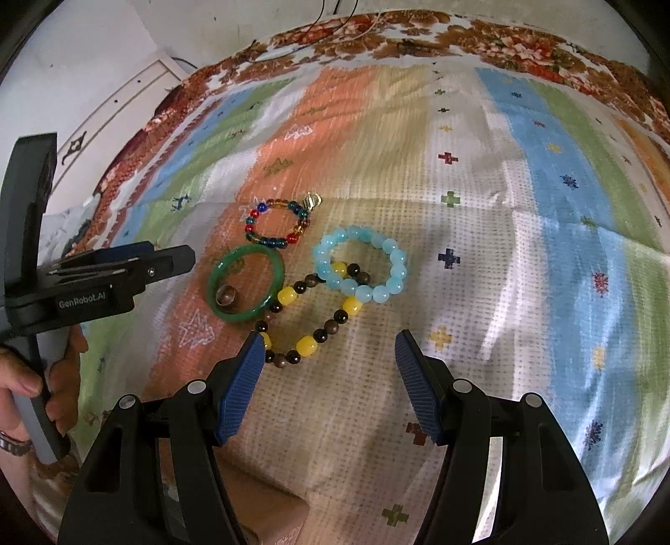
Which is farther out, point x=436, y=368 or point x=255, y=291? Point x=255, y=291
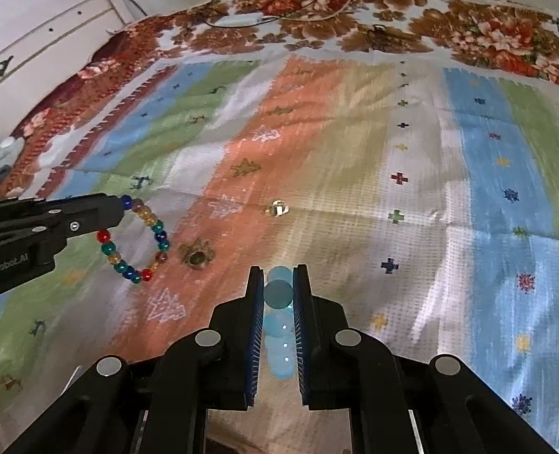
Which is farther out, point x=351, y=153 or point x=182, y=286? Point x=351, y=153
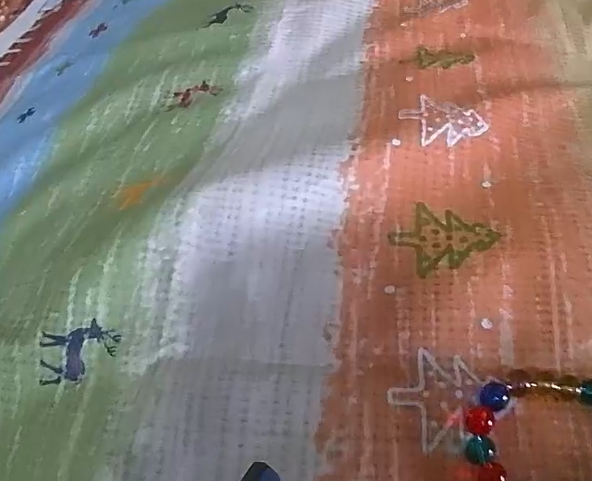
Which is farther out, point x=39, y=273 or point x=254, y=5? Point x=254, y=5
